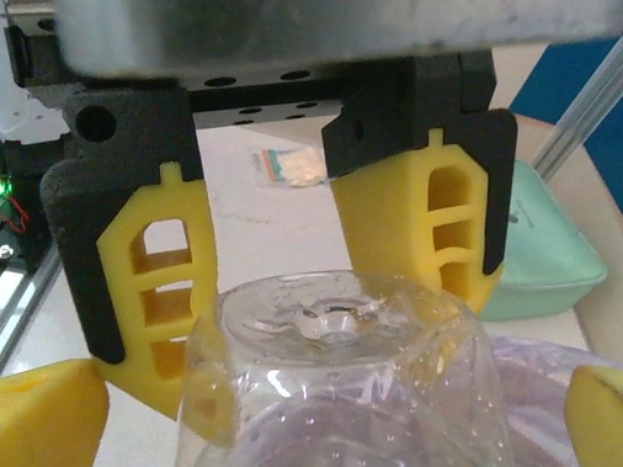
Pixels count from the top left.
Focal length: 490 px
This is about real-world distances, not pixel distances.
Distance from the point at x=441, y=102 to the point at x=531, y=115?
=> 32.9 in
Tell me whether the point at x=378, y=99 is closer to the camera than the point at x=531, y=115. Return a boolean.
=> True
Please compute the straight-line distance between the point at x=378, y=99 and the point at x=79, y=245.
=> 2.6 in
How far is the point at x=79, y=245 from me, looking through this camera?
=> 3.5 in
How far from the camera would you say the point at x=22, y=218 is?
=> 22.2 in
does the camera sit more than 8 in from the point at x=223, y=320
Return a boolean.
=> False
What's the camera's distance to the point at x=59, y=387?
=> 3.2 in
